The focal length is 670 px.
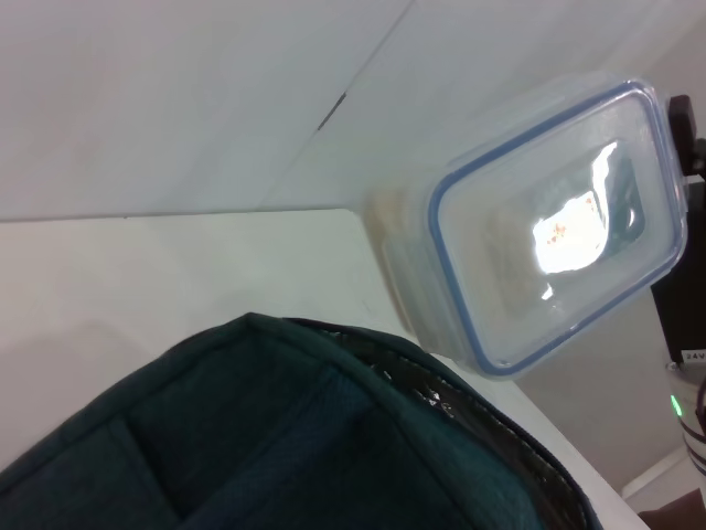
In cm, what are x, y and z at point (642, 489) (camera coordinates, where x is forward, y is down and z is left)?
(159.6, 52.2, -69.7)

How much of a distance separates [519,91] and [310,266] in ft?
1.555

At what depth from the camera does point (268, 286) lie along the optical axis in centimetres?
60.6

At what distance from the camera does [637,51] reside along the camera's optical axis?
1254 millimetres

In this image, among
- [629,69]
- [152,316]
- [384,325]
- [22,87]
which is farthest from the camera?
[629,69]

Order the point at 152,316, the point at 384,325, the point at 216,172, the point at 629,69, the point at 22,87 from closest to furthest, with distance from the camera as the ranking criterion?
the point at 22,87
the point at 152,316
the point at 216,172
the point at 384,325
the point at 629,69

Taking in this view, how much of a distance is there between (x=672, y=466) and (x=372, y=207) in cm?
109.9

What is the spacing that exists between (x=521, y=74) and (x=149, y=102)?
611 millimetres

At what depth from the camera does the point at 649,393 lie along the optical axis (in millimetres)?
1549

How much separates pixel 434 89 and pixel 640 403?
43.83 inches

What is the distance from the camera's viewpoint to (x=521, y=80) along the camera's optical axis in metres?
0.933

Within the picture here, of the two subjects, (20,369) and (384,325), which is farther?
(384,325)

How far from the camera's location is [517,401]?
77.7 centimetres

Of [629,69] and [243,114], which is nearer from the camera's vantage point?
[243,114]

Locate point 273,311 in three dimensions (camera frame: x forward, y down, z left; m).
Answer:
(0.580, 0.038, 0.063)

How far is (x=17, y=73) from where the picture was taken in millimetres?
362

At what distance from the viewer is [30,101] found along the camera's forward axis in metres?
0.383

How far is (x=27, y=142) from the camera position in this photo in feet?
1.335

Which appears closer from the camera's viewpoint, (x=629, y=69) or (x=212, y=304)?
(x=212, y=304)

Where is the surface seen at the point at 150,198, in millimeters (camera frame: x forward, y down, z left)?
(544, -56, 158)

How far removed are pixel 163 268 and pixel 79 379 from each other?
0.145m

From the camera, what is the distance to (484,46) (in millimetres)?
757

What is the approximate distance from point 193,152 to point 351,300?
0.237 metres
